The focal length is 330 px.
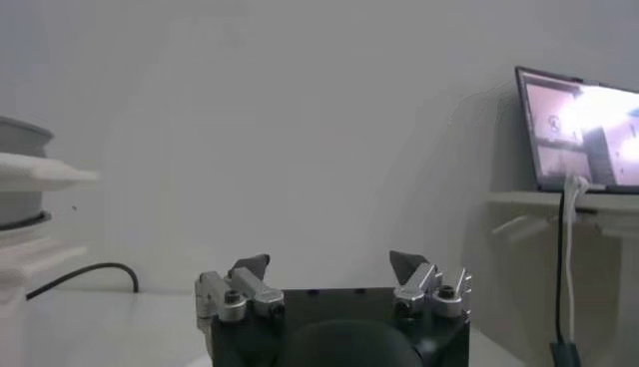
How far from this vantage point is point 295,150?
596 millimetres

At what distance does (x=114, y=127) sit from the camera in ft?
1.750

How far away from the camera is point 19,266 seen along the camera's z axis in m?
0.204

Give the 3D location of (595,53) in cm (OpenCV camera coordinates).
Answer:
(62.2, -30.6, 75.0)

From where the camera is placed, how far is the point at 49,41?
51.0 centimetres

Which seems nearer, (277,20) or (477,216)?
(277,20)

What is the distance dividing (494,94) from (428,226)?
12.34 inches

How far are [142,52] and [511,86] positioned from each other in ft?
2.354

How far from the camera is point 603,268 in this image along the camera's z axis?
0.646 m

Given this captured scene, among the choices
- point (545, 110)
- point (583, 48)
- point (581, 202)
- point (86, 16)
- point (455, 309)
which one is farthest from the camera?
point (583, 48)

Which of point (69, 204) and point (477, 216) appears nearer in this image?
point (69, 204)

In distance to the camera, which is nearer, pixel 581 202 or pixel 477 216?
pixel 581 202

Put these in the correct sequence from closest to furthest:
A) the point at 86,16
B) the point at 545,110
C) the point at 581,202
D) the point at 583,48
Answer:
the point at 581,202 < the point at 86,16 < the point at 545,110 < the point at 583,48

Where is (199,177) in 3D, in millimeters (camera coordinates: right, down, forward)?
(-211, -18, 562)

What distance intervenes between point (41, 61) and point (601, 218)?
0.916 meters

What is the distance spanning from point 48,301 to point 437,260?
0.654 meters

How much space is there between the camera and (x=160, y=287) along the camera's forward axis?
552 mm

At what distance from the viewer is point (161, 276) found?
552 mm

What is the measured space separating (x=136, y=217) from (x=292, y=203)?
0.848 feet

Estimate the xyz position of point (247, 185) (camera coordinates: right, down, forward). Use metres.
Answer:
(-0.133, -0.002, 0.579)

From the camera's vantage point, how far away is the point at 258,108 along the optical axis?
580mm

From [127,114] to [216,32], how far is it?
20.1 cm

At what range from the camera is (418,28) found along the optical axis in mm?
647
